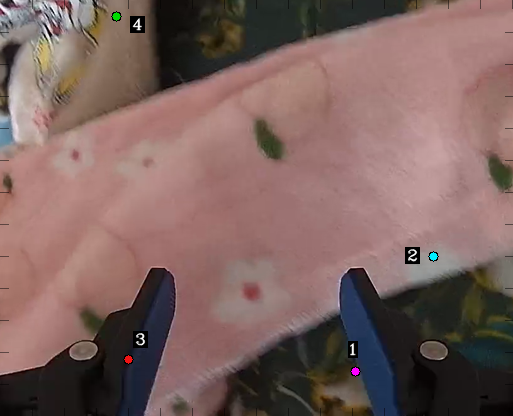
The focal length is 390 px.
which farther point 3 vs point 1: point 1
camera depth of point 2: 0.150m
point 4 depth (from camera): 0.225m
